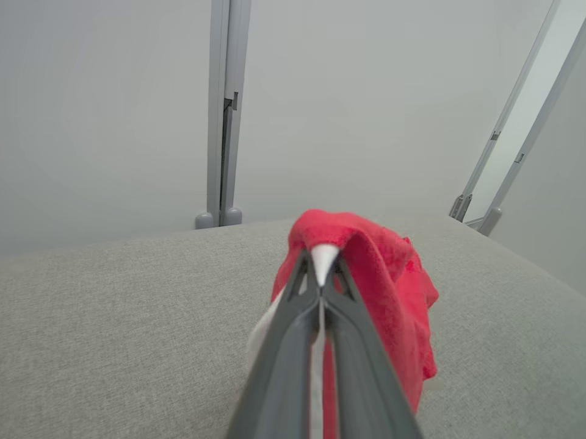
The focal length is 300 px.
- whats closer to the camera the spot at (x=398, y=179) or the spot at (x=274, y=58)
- The spot at (x=274, y=58)
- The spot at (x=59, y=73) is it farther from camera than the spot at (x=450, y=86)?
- No
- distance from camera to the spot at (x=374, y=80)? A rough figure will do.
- 76 centimetres
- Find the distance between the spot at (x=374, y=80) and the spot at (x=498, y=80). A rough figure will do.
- 55 centimetres
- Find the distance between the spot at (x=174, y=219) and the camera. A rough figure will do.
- 70 centimetres
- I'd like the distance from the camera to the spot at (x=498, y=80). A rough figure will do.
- 96 centimetres
